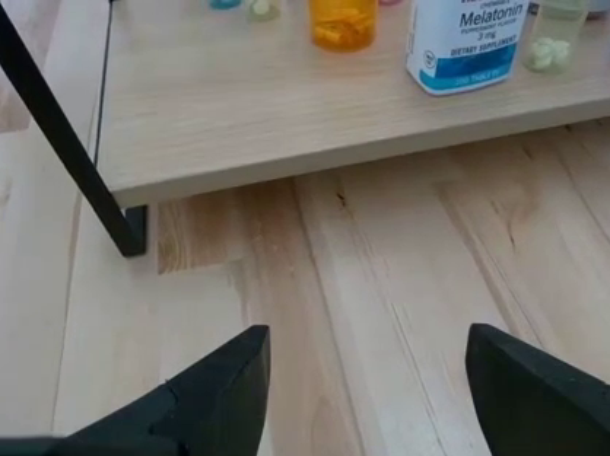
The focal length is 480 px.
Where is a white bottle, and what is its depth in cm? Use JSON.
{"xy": [464, 31], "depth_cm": 21.8}
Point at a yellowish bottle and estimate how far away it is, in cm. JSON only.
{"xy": [339, 24], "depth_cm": 27.1}
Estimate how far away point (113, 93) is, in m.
0.26
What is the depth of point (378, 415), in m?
0.19
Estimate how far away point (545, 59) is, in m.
0.26
